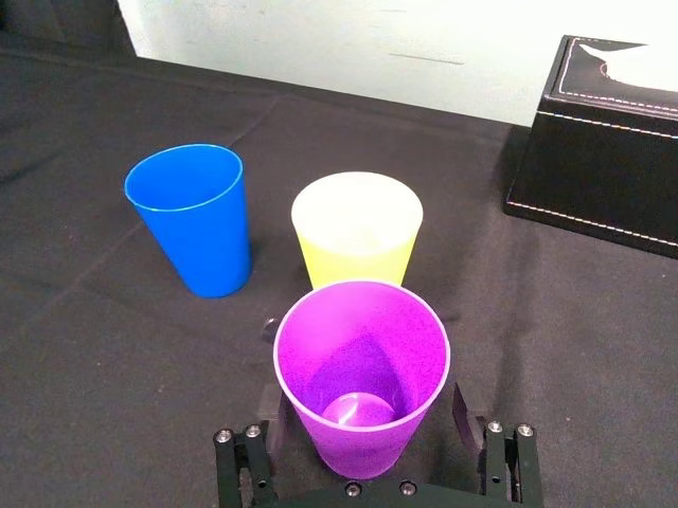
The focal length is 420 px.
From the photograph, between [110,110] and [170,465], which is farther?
[110,110]

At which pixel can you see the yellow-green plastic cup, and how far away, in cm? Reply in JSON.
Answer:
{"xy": [358, 237], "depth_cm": 24.6}

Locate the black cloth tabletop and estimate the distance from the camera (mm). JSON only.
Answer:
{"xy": [95, 349], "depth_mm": 248}

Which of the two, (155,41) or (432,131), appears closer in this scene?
(432,131)

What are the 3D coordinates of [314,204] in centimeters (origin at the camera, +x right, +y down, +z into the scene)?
(-1.5, -3.0, 22.1)

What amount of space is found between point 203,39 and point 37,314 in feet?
2.46

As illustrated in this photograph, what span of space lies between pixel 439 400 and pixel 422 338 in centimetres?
6.9

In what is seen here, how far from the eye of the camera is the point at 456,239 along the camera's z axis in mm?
309

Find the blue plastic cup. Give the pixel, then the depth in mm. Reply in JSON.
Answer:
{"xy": [194, 218], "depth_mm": 217}

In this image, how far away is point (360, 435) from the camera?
5.32 inches

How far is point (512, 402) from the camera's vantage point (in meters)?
0.22

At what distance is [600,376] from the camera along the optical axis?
231 mm

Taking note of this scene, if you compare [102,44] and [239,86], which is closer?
[239,86]

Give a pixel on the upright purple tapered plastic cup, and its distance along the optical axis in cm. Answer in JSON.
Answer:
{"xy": [360, 370], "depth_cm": 20.8}

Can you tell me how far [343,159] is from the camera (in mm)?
388

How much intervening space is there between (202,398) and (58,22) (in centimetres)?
83.2

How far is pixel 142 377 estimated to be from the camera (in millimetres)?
235

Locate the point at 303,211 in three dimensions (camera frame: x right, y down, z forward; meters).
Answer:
(-0.020, -0.025, 0.213)

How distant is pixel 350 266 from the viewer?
0.19 m

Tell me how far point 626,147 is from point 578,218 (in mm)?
61

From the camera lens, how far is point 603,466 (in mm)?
198
